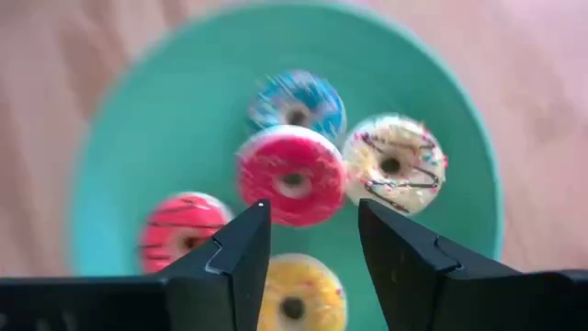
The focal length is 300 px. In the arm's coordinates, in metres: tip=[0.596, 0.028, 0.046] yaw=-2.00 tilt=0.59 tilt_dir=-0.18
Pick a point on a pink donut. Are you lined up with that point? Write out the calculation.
Pink donut: at (290, 164)
Spot straight below the gripper: (325, 218)
Offset right in the picture ≈ -0.013 m
Offset up in the picture ≈ 0.021 m
Picture right, in the arm's axes = (cos(yaw), sin(yaw)) = (cos(-2.00), sin(-2.00)) = (-0.416, -0.909)
Picture up, in the arm's axes = (-sin(yaw), cos(yaw)) = (0.909, -0.416)
Move = offset right × picture right + offset up × picture up = -0.013 × (-0.416, -0.909) + 0.021 × (0.909, -0.416) = (0.024, 0.003) m
Goal = tip + move = (0.596, 0.028) + (0.024, 0.003) = (0.620, 0.031) m
Length of the move = √(0.024² + 0.003²) = 0.024 m
Lined up (within 0.02 m)? 0.024 ≥ 0.02, so no
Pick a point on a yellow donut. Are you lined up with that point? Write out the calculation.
Yellow donut: at (305, 302)
Spot straight below the gripper: (325, 218)
Offset right in the picture ≈ -0.010 m
Offset up in the picture ≈ -0.035 m
Picture right, in the arm's axes = (cos(yaw), sin(yaw)) = (cos(-2.00), sin(-2.00)) = (-0.416, -0.909)
Picture up, in the arm's axes = (-sin(yaw), cos(yaw)) = (0.909, -0.416)
Move = offset right × picture right + offset up × picture up = -0.010 × (-0.416, -0.909) + (-0.035) × (0.909, -0.416) = (-0.028, 0.024) m
Goal = tip + move = (0.596, 0.028) + (-0.028, 0.024) = (0.568, 0.052) m
Length of the move = √((-0.028)² + 0.024²) = 0.037 m
Lined up (within 0.02 m)? 0.037 ≥ 0.02, so no
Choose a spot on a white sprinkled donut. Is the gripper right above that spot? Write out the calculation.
White sprinkled donut: at (395, 157)
Spot straight below the gripper: (325, 218)
Offset right in the picture ≈ 0.031 m
Offset up in the picture ≈ 0.028 m
Picture right, in the arm's axes = (cos(yaw), sin(yaw)) = (cos(-2.00), sin(-2.00)) = (-0.416, -0.909)
Picture up, in the arm's axes = (-sin(yaw), cos(yaw)) = (0.909, -0.416)
Move = offset right × picture right + offset up × picture up = 0.031 × (-0.416, -0.909) + 0.028 × (0.909, -0.416) = (0.013, -0.040) m
Goal = tip + move = (0.596, 0.028) + (0.013, -0.040) = (0.609, -0.012) m
Length of the move = √(0.013² + (-0.040)²) = 0.042 m
Lined up (within 0.02 m)? 0.042 ≥ 0.02, so no
